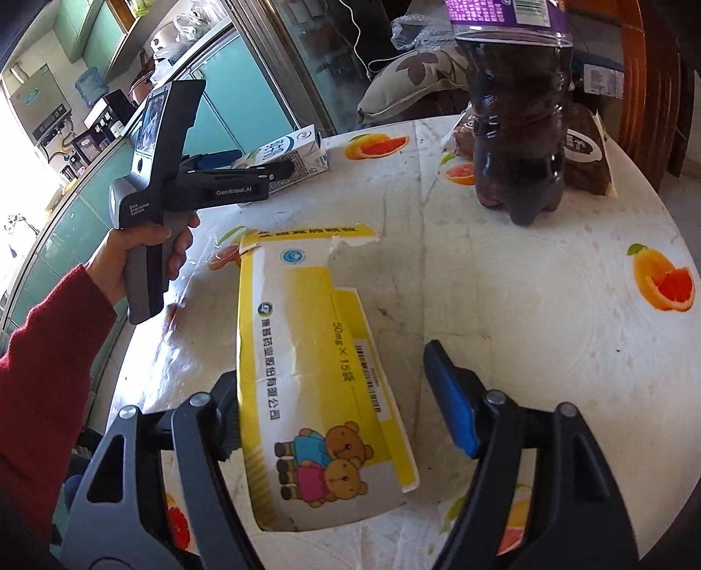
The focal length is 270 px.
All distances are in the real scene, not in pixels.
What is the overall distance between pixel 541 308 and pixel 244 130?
968 millimetres

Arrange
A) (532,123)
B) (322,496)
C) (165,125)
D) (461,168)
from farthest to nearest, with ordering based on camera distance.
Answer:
(461,168)
(165,125)
(532,123)
(322,496)

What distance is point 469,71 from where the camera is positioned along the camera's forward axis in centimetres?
10.3

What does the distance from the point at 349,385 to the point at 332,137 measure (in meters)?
0.298

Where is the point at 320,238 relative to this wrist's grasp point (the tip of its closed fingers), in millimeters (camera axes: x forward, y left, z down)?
(9, 16, -55)

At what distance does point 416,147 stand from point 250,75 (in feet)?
2.219

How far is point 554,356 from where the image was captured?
0.099m

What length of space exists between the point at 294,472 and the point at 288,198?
23.6 centimetres

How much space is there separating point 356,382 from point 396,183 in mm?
166

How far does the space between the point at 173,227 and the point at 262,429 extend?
0.188m

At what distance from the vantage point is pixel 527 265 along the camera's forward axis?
13.1 centimetres

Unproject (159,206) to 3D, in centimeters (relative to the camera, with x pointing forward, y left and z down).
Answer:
(15.5, 13.7, -4.9)

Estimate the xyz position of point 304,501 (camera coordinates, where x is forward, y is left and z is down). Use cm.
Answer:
(6.2, 1.4, 7.1)

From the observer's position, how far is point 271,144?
0.269m

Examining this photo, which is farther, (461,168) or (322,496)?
(461,168)

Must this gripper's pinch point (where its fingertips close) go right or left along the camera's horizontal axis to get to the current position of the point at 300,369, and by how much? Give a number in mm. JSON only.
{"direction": "left", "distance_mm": 19}

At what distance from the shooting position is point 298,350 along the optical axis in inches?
3.91

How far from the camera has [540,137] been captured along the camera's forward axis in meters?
0.099

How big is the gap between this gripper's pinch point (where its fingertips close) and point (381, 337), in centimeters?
2.0

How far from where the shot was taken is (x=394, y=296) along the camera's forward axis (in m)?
0.152

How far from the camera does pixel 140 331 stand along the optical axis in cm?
22.9

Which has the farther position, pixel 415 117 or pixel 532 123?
pixel 415 117

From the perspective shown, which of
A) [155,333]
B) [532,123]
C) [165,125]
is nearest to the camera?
[532,123]

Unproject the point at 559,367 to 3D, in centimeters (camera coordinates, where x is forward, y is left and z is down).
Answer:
(9.4, -10.1, 4.4)

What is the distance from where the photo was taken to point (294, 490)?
6.4 centimetres

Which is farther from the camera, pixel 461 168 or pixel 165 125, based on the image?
pixel 461 168

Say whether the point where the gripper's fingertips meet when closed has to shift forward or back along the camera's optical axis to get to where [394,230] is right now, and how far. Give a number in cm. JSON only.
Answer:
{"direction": "forward", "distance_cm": 5.2}
